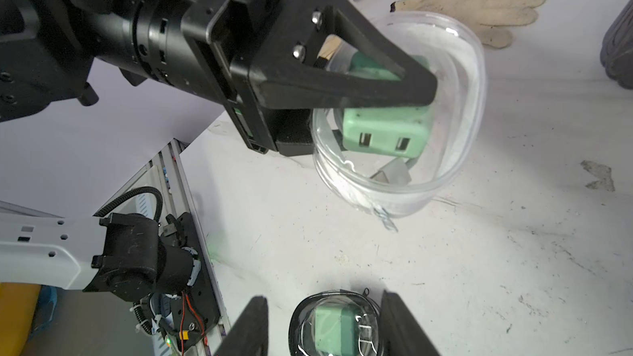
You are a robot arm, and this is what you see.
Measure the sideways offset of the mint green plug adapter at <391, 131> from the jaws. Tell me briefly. It comes to 0.031 meters right.
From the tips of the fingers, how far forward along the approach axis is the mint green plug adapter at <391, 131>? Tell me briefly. Estimated 0.053 meters.
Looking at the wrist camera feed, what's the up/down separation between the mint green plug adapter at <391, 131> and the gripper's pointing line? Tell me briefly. About 0.042 meters up.
